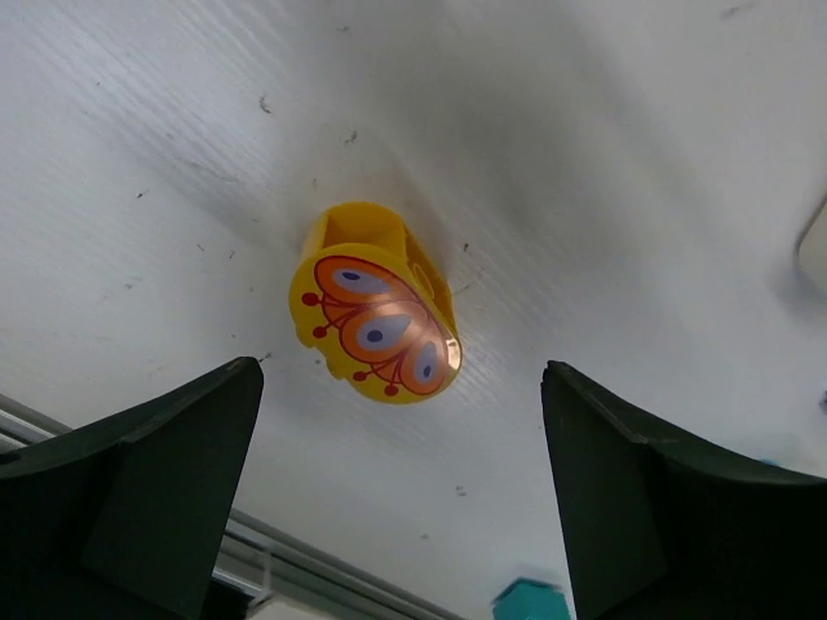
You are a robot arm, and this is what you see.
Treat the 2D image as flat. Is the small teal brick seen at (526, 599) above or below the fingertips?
below
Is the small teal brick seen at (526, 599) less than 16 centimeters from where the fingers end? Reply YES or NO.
NO
